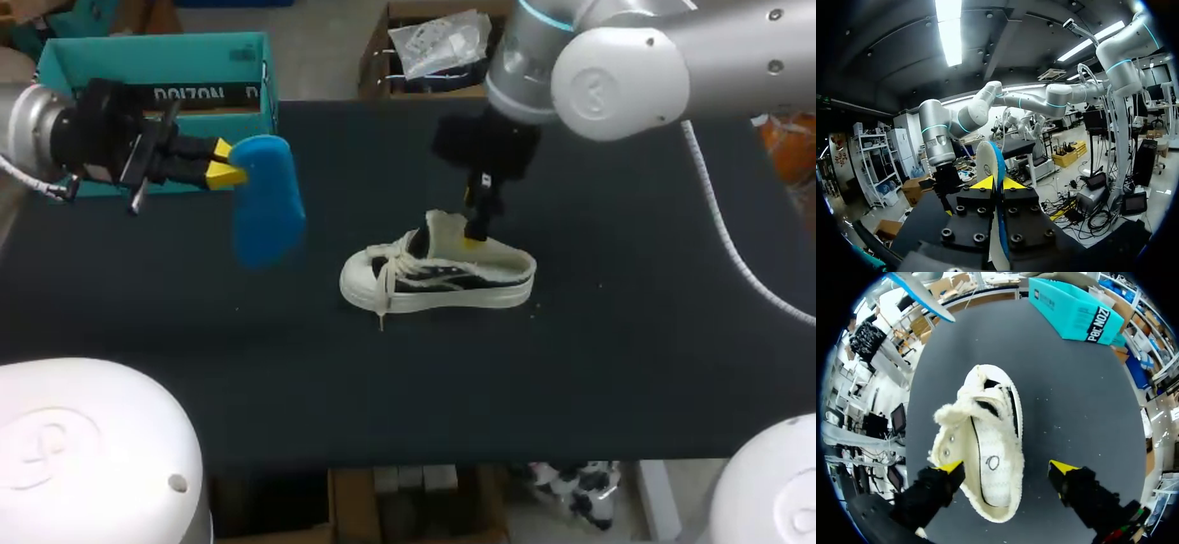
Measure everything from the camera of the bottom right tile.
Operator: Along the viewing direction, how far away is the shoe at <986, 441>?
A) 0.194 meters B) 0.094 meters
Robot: A
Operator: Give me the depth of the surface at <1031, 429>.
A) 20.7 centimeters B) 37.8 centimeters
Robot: A
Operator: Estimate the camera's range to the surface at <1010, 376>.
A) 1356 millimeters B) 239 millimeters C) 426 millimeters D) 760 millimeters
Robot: B
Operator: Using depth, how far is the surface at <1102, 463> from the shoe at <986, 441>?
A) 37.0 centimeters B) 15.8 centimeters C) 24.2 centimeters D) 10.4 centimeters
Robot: C
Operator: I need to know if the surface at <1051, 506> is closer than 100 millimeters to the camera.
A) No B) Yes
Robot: A
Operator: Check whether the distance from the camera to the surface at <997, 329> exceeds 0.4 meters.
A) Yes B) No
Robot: B
